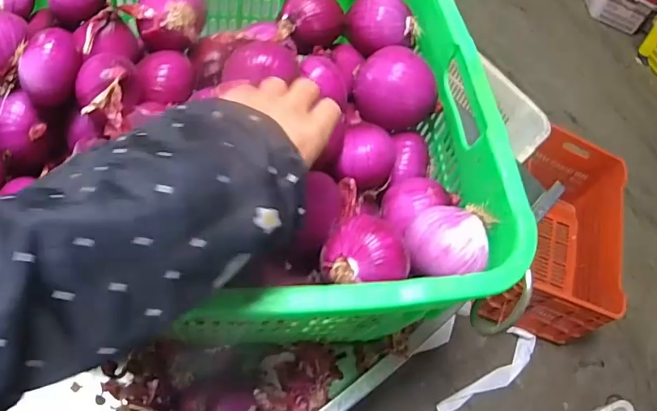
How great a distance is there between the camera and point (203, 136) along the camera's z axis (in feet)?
0.887

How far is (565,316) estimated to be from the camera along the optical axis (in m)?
1.400

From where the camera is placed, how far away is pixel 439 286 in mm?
352

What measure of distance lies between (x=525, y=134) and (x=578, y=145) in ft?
1.757

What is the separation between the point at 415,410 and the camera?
4.580 feet

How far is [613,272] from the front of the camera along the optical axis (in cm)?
147.2

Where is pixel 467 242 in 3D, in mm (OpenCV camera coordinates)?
(113, 31, 393)

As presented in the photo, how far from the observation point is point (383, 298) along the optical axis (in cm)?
34.0

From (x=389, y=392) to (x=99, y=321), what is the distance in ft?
4.337

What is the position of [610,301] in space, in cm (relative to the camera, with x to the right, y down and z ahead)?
(91.6, 31.8, 139.4)

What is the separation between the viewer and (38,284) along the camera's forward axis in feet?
0.596

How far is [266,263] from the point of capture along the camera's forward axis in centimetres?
44.2

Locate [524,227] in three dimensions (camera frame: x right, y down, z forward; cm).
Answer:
(16.4, 2.1, 39.3)

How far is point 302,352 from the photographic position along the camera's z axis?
0.584m
